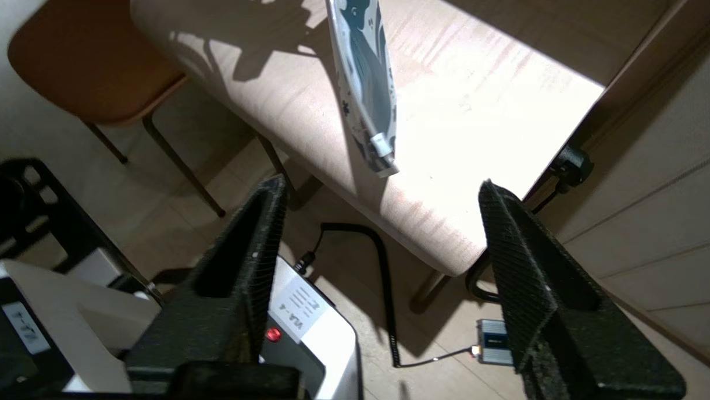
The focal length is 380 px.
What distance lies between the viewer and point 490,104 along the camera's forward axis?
0.336 m

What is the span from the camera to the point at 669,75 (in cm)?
46.2

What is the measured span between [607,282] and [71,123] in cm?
174.7

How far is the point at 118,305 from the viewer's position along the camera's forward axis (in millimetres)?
376

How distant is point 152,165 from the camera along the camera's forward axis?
4.006 ft

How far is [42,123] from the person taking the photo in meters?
1.328

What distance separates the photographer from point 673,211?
2.057 ft

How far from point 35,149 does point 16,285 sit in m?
1.374

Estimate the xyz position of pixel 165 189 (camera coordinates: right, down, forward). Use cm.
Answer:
(-60.1, -3.4, 118.5)

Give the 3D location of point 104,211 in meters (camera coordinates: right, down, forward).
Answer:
(-0.792, 0.035, 1.177)

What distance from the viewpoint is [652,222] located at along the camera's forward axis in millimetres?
681

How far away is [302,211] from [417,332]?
49.5 cm

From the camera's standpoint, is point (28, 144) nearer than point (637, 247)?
No

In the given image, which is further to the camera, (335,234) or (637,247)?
(335,234)

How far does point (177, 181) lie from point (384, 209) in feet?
3.444

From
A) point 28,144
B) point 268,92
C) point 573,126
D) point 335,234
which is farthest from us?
point 28,144

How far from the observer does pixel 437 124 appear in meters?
0.331
